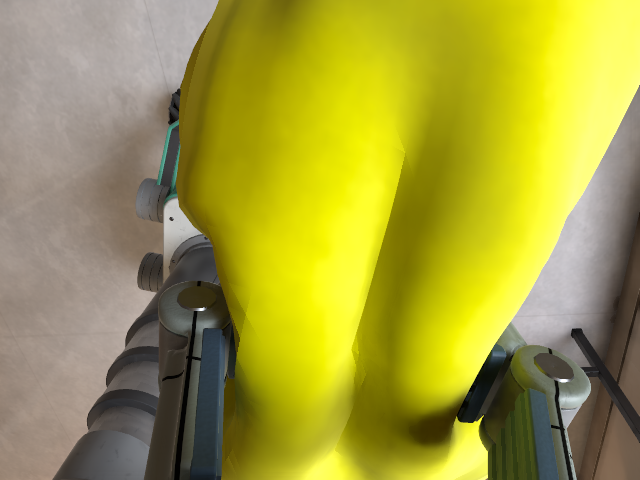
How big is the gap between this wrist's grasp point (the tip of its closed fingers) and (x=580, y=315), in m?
1.462

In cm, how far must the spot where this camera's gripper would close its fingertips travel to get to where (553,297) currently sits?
139.0

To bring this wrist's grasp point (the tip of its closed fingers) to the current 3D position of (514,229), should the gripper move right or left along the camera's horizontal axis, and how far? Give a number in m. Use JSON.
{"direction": "right", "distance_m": 0.023}

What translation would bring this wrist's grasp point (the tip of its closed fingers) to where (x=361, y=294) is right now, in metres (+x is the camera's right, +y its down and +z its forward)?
(-0.004, -0.003, -0.039)

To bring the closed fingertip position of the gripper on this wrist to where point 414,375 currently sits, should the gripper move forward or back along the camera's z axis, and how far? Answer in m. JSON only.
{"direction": "back", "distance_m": 0.042}

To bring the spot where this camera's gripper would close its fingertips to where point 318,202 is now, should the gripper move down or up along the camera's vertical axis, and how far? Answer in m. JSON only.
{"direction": "up", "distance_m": 0.021}

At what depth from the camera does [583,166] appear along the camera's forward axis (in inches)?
3.62

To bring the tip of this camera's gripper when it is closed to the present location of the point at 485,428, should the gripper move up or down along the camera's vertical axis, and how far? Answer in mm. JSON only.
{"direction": "down", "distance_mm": 28}

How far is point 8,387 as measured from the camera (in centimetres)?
171.4

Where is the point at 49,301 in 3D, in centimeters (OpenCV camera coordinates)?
(-90.6, 20.6, 149.6)

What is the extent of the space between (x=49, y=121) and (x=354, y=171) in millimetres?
1374

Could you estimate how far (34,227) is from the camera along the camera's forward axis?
136.4 centimetres

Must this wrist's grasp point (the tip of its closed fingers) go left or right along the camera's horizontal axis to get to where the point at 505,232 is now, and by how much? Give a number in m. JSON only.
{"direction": "right", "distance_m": 0.021}

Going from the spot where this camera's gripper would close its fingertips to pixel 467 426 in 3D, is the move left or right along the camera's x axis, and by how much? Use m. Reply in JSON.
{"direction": "right", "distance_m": 0.026}

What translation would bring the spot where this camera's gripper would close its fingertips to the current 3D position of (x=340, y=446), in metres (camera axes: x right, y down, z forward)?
(-0.007, 0.037, -0.015)

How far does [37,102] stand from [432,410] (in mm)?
1394

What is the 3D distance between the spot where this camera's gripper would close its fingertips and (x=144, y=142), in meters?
1.218

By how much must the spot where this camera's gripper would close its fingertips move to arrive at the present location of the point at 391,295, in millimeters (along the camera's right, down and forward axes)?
(1, -4, -42)

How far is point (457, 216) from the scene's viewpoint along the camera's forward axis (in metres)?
0.080
